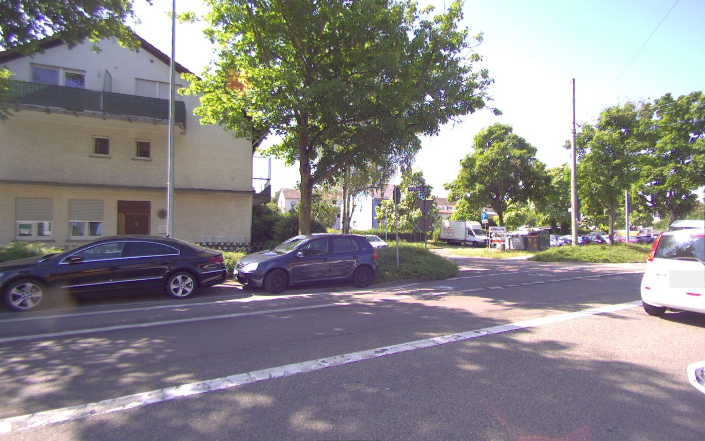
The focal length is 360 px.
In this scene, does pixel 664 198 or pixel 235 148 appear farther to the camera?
pixel 664 198

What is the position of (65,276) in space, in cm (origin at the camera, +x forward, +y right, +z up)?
(722, -579, -103)

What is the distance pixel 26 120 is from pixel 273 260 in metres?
13.8

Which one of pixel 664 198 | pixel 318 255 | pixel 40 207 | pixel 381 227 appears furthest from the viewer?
pixel 381 227

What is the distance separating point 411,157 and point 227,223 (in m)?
11.5

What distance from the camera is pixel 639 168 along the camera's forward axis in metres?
27.7

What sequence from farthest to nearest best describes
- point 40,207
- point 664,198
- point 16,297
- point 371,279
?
point 664,198
point 40,207
point 371,279
point 16,297

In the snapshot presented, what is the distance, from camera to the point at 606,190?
73.1 feet

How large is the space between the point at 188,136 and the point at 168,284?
37.0 ft

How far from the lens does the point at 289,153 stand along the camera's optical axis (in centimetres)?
1570

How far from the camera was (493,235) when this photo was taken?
2680 cm

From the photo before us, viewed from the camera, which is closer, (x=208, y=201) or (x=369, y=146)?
(x=369, y=146)

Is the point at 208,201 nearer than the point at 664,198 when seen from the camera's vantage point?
Yes

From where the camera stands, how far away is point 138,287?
780cm

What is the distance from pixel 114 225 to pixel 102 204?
1.02 m

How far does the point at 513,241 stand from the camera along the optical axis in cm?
3247

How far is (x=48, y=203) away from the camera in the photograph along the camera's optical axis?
604 inches

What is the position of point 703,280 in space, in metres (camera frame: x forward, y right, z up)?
(5.41, 5.21, -0.83)

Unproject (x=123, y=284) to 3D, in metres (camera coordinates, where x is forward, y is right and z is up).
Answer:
(7.72, -4.95, -1.26)

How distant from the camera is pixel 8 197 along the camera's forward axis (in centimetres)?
1478

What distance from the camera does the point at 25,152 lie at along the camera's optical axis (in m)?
15.0

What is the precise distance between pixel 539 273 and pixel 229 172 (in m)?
14.4

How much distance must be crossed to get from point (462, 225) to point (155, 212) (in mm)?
36800
